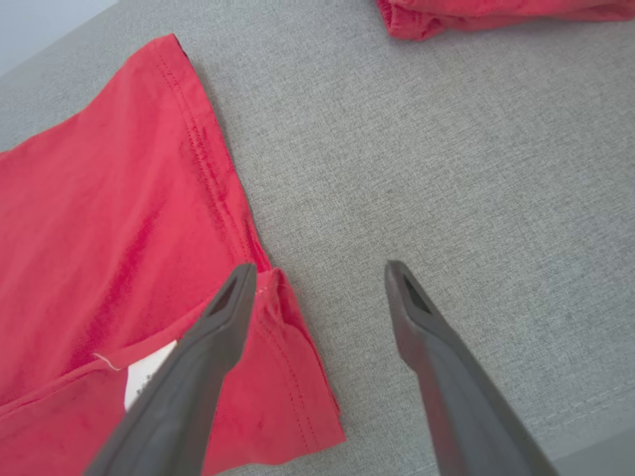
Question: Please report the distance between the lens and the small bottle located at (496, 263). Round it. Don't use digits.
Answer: not in view

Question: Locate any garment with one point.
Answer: (73, 252)

